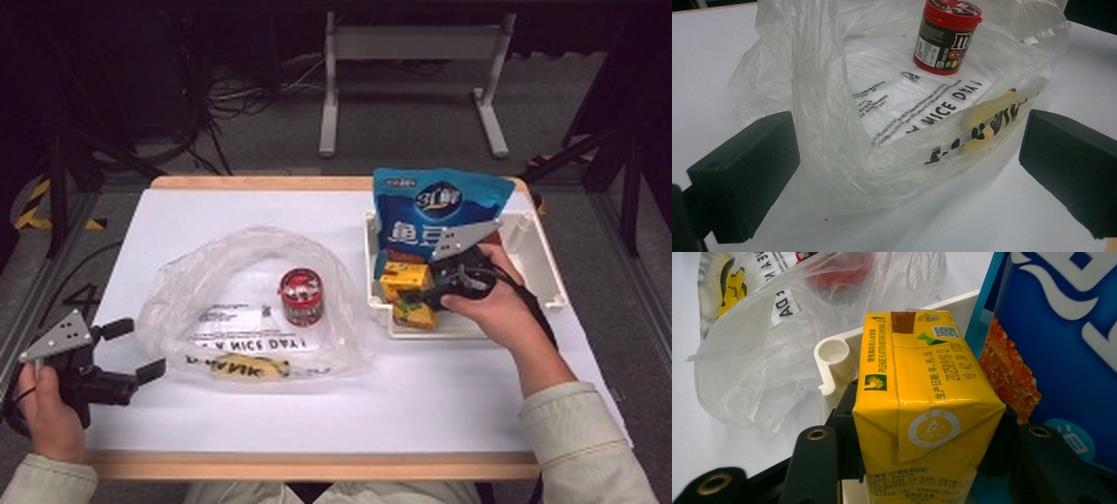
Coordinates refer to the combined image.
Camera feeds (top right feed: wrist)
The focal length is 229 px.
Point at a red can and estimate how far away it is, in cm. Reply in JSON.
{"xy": [945, 35], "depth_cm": 25.2}
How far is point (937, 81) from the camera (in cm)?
27.3
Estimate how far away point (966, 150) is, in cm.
16.5
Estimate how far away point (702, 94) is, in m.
0.207
